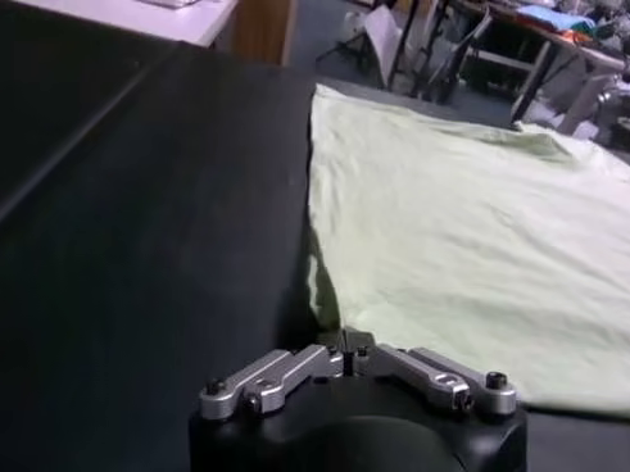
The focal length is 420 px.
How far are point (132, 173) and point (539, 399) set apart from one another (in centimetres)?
34.0

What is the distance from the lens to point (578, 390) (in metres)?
0.27

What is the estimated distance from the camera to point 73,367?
0.21 m

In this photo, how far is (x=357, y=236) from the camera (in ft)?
1.14

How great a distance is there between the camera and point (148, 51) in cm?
55.0

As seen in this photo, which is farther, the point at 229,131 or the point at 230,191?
the point at 229,131

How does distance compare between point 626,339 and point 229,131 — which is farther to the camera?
point 229,131

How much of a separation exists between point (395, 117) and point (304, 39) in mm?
3550

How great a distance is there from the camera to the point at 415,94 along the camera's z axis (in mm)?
2393

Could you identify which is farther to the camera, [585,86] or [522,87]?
[522,87]

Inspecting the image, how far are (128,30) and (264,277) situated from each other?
19.36 inches

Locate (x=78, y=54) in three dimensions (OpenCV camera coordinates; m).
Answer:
(-0.277, -0.213, 0.500)

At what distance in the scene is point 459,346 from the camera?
28.6 cm

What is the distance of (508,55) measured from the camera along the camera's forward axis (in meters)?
3.74

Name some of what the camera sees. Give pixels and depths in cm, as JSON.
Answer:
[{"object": "cloth", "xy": [493, 245], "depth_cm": 37.8}]

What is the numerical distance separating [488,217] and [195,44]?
47.1 centimetres

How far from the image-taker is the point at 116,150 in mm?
367

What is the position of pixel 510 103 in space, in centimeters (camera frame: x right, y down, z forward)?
(172.5, -117.1, 366.3)
